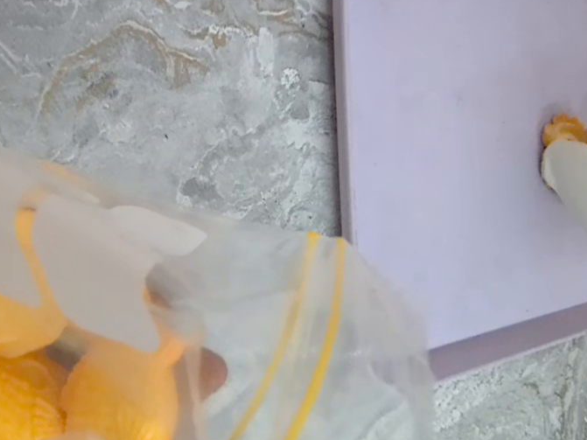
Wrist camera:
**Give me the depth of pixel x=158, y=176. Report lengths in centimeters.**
20.8

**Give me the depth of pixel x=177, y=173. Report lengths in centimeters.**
21.3

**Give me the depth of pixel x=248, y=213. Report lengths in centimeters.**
23.2

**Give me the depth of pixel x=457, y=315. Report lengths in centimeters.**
30.7

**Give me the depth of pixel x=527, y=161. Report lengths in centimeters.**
33.2

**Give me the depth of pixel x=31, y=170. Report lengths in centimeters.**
17.5

